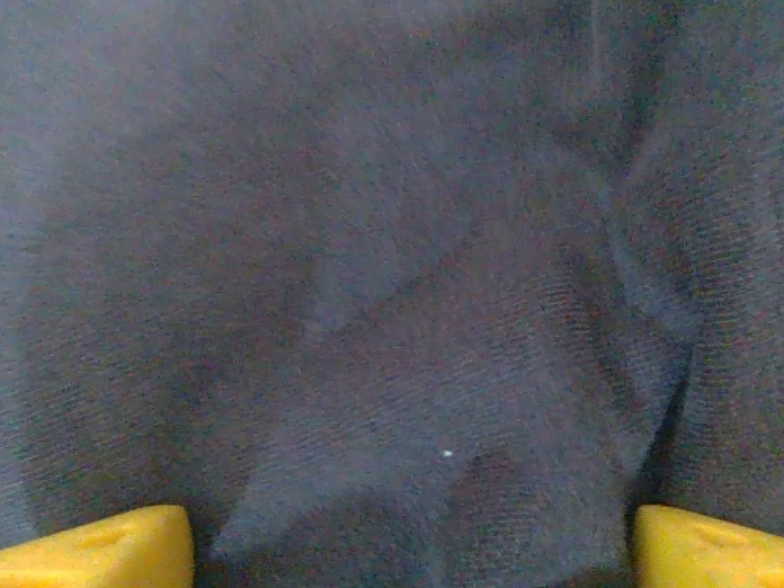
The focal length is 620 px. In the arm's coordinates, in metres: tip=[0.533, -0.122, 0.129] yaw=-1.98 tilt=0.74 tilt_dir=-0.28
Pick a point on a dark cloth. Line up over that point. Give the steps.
Dark cloth: pixel (403, 250)
Going straight down, the gripper lands at: (413, 534)
Error right in the picture ≈ -0.001 m
Error up in the picture ≈ 0.045 m
Picture right, in the arm's axes = (cos(yaw), sin(yaw)) = (cos(-1.98), sin(-1.98)) = (-0.398, -0.917)
Picture up, in the arm's axes = (-sin(yaw), cos(yaw)) = (0.917, -0.398)
Move = error right · picture right + error up · picture up = -0.001 · (-0.398, -0.917) + 0.045 · (0.917, -0.398) = (0.042, -0.017) m
Goal = tip + move = (0.533, -0.122) + (0.042, -0.017) = (0.575, -0.139) m
Distance to move = √(0.042² + (-0.017)²) = 0.045 m
Already lined up (within 0.02 m)? 0.045 ≥ 0.02, so no
